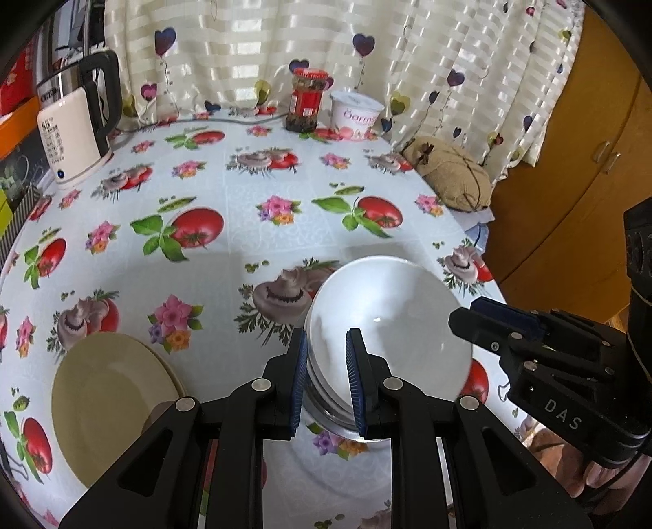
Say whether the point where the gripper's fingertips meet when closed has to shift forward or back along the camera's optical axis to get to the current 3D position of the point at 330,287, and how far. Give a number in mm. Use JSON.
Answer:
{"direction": "forward", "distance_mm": 22}

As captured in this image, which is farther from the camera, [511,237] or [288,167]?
[511,237]

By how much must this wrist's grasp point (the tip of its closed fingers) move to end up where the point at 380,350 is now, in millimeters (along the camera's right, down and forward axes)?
(41, 22, 43)

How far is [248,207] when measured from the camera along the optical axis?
0.973 feet

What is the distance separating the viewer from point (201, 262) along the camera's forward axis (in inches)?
9.43

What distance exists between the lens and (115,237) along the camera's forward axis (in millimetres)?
230

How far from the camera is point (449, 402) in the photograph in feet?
0.23

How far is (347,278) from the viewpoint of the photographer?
0.16 m

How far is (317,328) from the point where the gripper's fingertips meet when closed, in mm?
10

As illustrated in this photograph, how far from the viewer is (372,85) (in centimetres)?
47.1

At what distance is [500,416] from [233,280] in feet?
1.08

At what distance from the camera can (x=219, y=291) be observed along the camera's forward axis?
0.23m

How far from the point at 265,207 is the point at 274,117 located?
0.33 meters

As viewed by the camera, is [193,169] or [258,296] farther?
[193,169]

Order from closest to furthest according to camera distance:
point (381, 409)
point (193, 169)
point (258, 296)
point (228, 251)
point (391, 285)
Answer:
1. point (381, 409)
2. point (391, 285)
3. point (258, 296)
4. point (228, 251)
5. point (193, 169)

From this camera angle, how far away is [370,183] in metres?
0.38

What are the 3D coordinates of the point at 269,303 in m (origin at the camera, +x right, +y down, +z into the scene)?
(-0.052, 0.028, 0.231)

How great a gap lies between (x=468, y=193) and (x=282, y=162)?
499 millimetres

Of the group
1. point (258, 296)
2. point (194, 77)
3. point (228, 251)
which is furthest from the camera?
point (194, 77)

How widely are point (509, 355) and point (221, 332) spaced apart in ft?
0.70

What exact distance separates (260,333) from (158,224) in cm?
19.1

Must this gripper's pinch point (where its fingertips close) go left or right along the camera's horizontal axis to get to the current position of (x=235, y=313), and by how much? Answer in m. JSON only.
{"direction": "left", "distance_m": 0.081}

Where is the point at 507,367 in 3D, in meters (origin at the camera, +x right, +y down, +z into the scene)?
(0.088, 0.045, 0.091)

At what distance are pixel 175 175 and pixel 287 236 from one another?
213 mm

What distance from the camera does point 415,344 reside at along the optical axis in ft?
0.56

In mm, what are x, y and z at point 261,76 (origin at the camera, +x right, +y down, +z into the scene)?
(-140, -441, 419)

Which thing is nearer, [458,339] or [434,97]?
[458,339]
